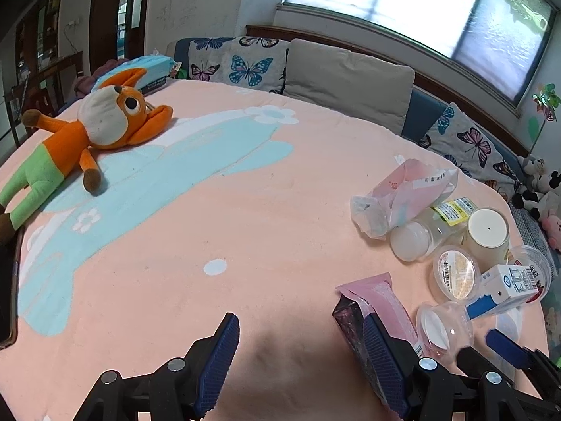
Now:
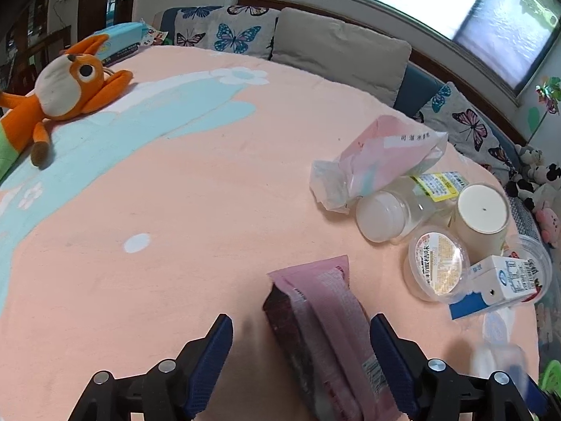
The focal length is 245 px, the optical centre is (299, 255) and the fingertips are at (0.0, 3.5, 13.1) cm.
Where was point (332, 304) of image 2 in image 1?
[387, 308]
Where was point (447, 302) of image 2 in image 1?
[464, 304]
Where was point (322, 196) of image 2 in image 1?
[366, 227]
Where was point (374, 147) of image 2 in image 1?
[406, 189]
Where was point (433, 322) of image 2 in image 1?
[455, 322]
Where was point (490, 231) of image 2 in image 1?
[494, 245]
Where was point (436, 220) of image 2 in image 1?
[452, 240]
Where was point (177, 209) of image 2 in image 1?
[247, 239]
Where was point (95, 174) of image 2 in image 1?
[158, 205]
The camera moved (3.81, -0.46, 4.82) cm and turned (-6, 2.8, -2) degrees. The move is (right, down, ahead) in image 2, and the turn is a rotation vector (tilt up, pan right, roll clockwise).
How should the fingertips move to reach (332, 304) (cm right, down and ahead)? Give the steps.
Match in image 1: (387, 308)
Lens distortion: too large to triangulate
Estimated depth ~ 13.5 cm
Right of the camera = (x - centre x) * depth / focal length = (332 - 299) * 13.5 / 245 = 1.8 cm
Down from the camera = (y - centre y) * depth / focal length = (304 - 255) * 13.5 / 245 = 2.7 cm
From the fingertips = (right, down, depth) - fingertips = (1.8, 2.7, 13.5) - (0.0, 3.5, 13.1) = (1.8, -0.8, 0.4) cm
Would closing now pinch that exact spot? maybe
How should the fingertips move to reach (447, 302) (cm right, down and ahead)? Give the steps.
Match in image 1: (464, 304)
Lens distortion: too large to triangulate
Estimated depth ~ 18.2 cm
Right of the camera ~ 12.8 cm
Down from the camera ~ 4.1 cm
From the fingertips = (right, down, depth) - fingertips = (12.8, 4.1, 18.2) - (0.0, 3.5, 13.1) = (12.8, 0.6, 5.1) cm
Would closing now pinch that exact spot? no
